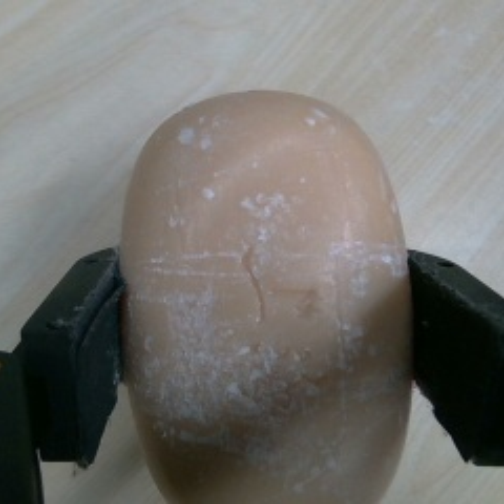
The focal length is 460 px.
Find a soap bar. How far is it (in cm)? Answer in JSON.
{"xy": [263, 267], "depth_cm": 7.8}
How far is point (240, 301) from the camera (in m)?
0.078
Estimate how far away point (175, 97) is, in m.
0.173
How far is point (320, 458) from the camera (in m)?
0.079
